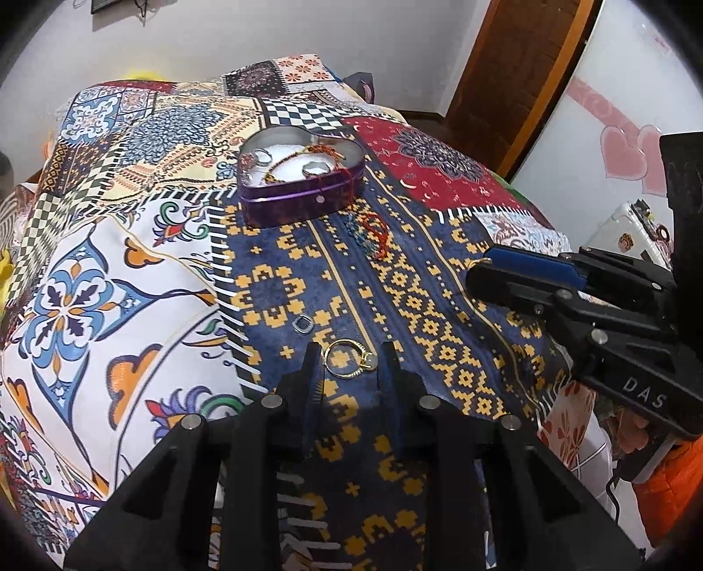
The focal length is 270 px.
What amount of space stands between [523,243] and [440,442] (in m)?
0.191

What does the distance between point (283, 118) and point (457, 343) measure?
0.952 feet

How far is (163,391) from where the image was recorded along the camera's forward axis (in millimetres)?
78

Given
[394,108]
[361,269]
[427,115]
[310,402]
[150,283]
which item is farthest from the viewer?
[427,115]

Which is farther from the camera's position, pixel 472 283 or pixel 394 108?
pixel 394 108

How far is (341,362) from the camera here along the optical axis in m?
0.127

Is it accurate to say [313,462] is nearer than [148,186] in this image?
Yes

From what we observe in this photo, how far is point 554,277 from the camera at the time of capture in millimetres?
111

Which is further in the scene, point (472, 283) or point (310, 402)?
point (472, 283)

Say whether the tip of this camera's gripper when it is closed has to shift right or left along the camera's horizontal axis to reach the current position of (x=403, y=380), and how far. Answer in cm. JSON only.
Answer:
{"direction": "right", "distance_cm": 1.8}

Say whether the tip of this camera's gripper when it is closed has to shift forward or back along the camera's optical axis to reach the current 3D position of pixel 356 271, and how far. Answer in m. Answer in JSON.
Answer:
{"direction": "forward", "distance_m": 0.028}

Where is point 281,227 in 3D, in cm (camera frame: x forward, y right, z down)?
(17.7, -4.8, -3.8)

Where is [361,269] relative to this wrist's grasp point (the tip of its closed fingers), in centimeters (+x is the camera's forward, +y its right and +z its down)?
(3.0, 0.5, -4.3)

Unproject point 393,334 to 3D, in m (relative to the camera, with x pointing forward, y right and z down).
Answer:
(0.139, 0.021, 0.027)

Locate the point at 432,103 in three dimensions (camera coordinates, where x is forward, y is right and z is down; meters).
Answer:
(1.710, 0.621, -1.402)

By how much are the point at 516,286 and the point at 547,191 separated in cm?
110.3

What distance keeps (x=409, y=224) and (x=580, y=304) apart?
12.7cm

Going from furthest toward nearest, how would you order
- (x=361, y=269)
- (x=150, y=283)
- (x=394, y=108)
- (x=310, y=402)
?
(x=394, y=108) → (x=361, y=269) → (x=150, y=283) → (x=310, y=402)

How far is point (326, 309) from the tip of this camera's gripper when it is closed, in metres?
0.028

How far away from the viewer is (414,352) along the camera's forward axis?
13.2 centimetres

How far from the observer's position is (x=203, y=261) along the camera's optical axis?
14.7 centimetres

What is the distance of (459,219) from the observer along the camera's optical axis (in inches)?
7.47

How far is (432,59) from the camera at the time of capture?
132.2cm

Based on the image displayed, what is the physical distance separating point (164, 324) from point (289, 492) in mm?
88

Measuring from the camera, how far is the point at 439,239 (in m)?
0.180

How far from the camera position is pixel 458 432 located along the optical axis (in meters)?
0.062

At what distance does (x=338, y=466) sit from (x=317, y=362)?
4.5cm
